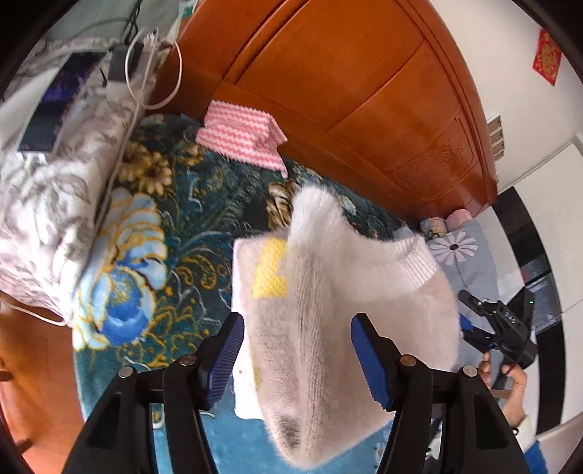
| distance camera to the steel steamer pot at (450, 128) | can't see any steel steamer pot |
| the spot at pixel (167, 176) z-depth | 29.6 cm |
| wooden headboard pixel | (364, 91) |
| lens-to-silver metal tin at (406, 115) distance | not visible |
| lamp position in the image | lamp not found |
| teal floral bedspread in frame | yes |
